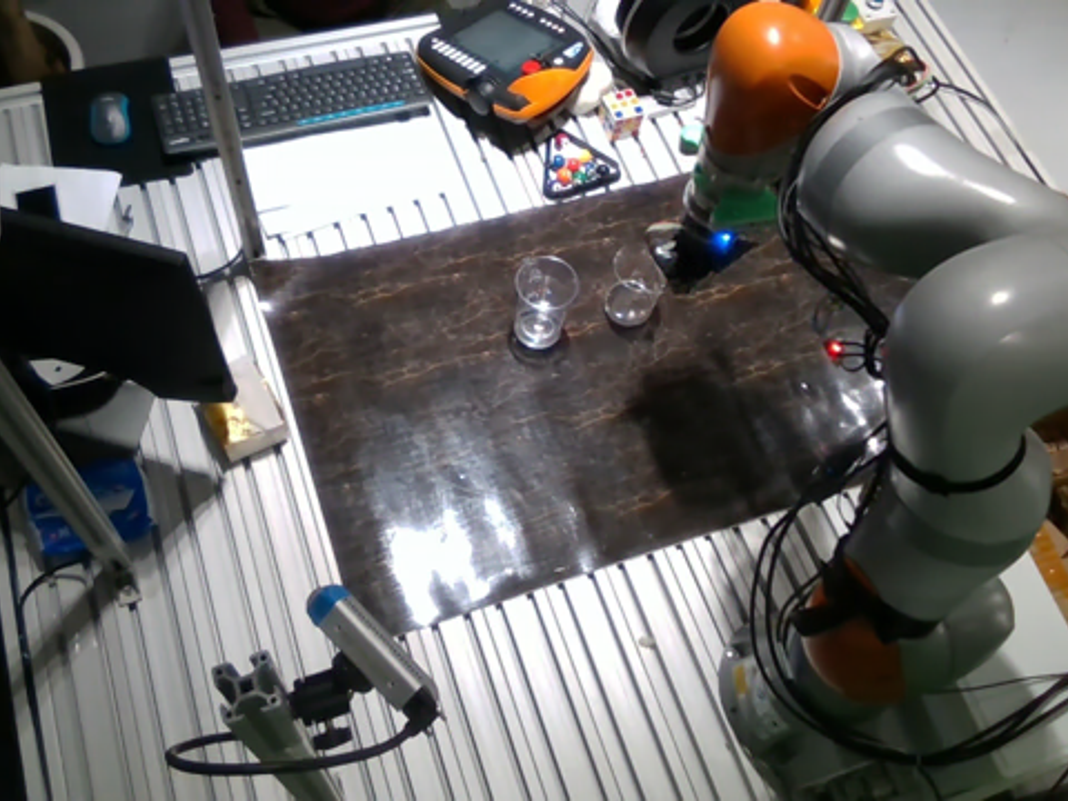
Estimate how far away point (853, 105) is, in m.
0.880
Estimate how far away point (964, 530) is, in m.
0.834
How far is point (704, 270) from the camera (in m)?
1.299
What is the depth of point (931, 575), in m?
0.877
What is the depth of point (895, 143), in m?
0.832
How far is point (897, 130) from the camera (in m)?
0.841
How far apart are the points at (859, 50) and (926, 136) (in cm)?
21.1
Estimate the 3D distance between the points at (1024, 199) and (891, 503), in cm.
27.7
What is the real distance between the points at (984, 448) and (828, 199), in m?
0.252
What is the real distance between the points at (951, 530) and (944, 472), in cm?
7.7
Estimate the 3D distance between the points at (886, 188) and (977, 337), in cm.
18.2
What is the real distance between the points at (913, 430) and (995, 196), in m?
0.200
